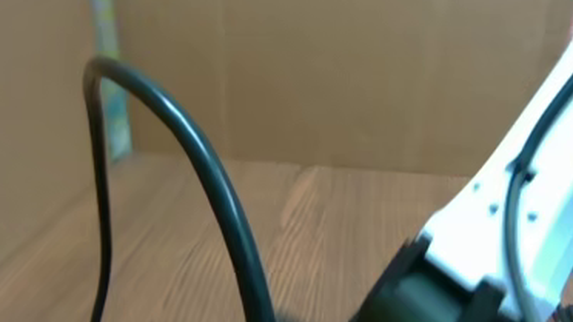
closer one (the spot at pixel x=114, y=296, the spot at pixel x=57, y=20) ... the spot at pixel x=114, y=296
the spot at pixel x=285, y=34 depth value ... 94.4 cm
real distance the spot at pixel x=556, y=187 to the spot at pixel x=373, y=16 ... 72.2 cm
